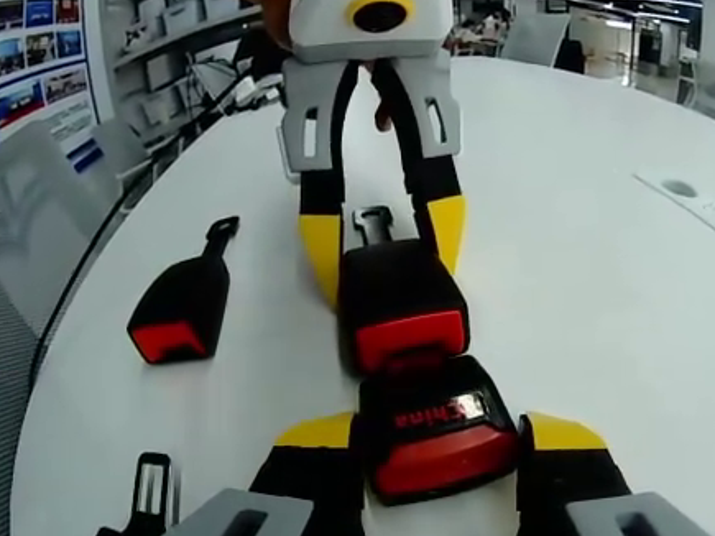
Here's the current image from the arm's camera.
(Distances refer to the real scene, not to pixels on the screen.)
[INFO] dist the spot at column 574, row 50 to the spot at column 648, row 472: 4.715 m
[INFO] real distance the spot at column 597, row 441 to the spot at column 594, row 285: 0.128 m
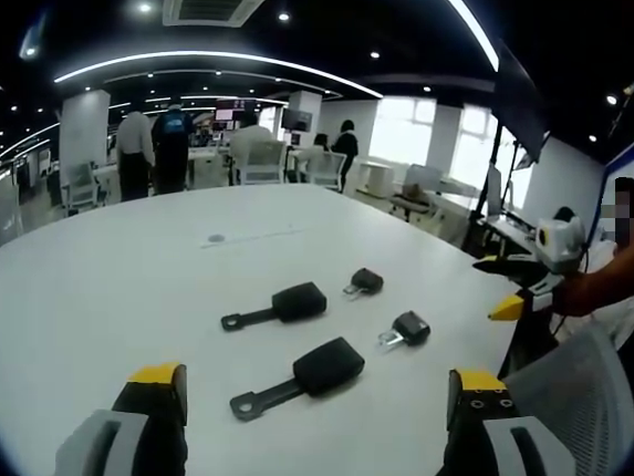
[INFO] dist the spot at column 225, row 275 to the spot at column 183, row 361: 0.200 m
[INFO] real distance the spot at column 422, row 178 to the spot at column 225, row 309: 3.592 m
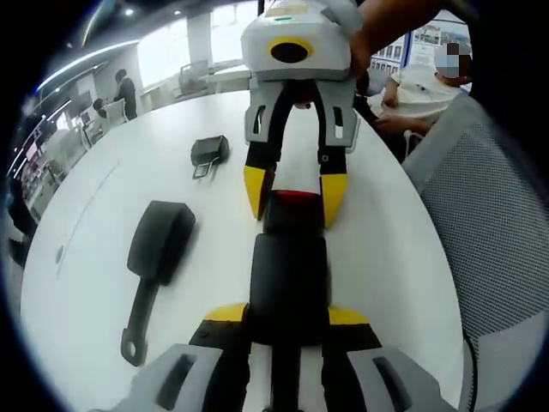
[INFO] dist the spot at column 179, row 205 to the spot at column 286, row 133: 0.213 m
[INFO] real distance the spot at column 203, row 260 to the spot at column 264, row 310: 0.078 m
